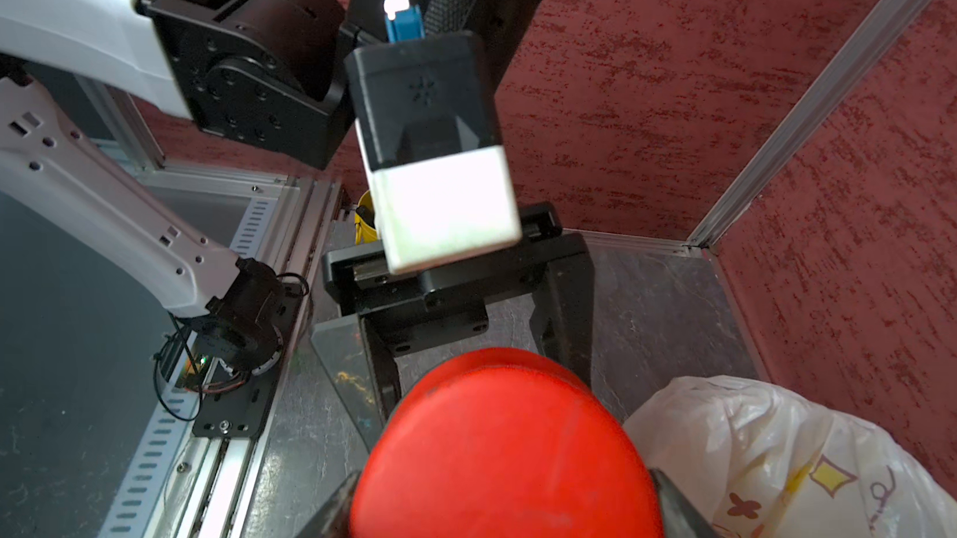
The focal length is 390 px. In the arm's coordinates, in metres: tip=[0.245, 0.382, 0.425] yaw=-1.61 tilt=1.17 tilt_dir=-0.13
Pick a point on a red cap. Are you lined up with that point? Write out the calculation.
Red cap: pixel (506, 523)
Where the gripper would land if lowered straight down: (500, 498)
Offset right in the image ~ -0.004 m
Offset up in the image ~ -0.008 m
Image right, in the arm's axes = (cos(yaw), sin(yaw)) = (cos(-1.61), sin(-1.61)) = (-0.039, -0.999)
Image up, in the arm's axes = (-sin(yaw), cos(yaw)) = (0.999, -0.039)
Move = offset right * image right + offset up * image up = -0.004 * (-0.039, -0.999) + (-0.008) * (0.999, -0.039) = (-0.008, 0.004) m
Target = tip + move = (0.245, 0.382) + (-0.008, 0.004) = (0.237, 0.386) m
Length of the move = sqrt((-0.008)**2 + 0.004**2) = 0.009 m
Lined up (within 0.02 m)? 0.009 < 0.02, so yes
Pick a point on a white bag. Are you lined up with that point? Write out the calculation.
White bag: pixel (826, 508)
Where the gripper would land if lowered straight down: (500, 498)
Offset right in the image ~ 0.247 m
Offset up in the image ~ 0.034 m, after correcting for the viewing angle (in raw pixels, the point is below the landing spot)
Image right, in the arm's axes = (cos(yaw), sin(yaw)) = (cos(-1.61), sin(-1.61)) = (-0.039, -0.999)
Image up, in the arm's axes = (-sin(yaw), cos(yaw)) = (0.999, -0.039)
Move = offset right * image right + offset up * image up = 0.247 * (-0.039, -0.999) + 0.034 * (0.999, -0.039) = (0.024, -0.248) m
Target = tip + move = (0.245, 0.382) + (0.024, -0.248) = (0.269, 0.134) m
Length of the move = sqrt(0.024**2 + (-0.248)**2) = 0.249 m
Lined up (within 0.02 m)? 0.249 >= 0.02, so no
